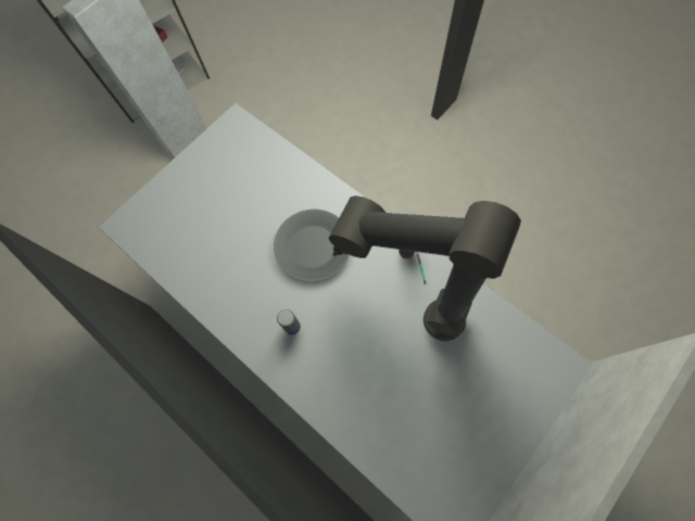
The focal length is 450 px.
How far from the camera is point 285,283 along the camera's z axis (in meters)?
1.475

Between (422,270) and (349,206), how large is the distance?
542mm

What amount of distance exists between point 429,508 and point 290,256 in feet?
2.810

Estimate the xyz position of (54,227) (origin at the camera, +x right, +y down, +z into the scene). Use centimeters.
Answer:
(-154.3, -17.5, 235.4)

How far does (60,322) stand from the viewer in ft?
7.127

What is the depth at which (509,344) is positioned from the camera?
4.521 feet

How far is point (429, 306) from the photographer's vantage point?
1.394 metres

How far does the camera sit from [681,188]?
7.506ft

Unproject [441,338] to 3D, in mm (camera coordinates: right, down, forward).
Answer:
(286, 237, 1360)

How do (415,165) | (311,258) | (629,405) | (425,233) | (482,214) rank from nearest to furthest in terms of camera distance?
1. (482,214)
2. (425,233)
3. (629,405)
4. (311,258)
5. (415,165)

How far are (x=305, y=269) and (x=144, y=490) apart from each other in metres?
1.265

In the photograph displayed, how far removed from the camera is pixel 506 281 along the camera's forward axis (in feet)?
7.069

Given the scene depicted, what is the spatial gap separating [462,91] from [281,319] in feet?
6.207

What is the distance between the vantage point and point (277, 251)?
1494 mm

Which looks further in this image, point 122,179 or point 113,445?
point 122,179

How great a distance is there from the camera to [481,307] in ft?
4.663

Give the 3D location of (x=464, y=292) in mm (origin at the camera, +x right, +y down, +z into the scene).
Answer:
(262, 72, 1002)

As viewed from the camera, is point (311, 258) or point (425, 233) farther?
point (311, 258)

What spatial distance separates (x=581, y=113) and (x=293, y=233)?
1.894 metres

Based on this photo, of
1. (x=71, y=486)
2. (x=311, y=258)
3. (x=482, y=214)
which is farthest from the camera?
(x=71, y=486)

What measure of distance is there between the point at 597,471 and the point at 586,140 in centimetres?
201.0

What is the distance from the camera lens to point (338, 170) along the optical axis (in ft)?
7.886
